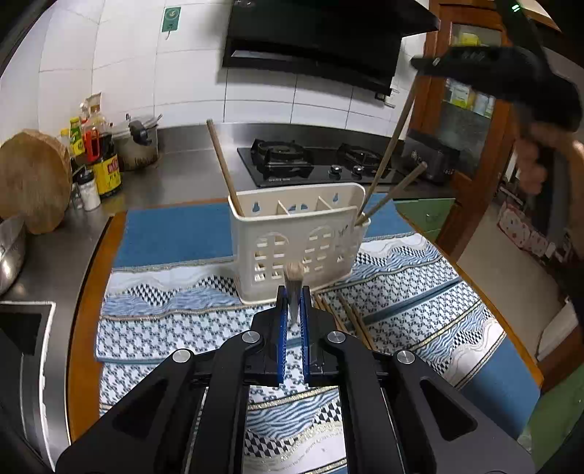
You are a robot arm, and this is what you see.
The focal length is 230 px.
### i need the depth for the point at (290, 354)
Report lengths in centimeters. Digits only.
25.3

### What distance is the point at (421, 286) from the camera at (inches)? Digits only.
14.2

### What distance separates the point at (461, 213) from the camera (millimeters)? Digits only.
1052

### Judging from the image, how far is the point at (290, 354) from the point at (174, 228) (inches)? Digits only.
12.5

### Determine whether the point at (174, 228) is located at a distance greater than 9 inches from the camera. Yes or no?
Yes

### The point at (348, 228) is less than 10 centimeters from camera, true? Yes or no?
No

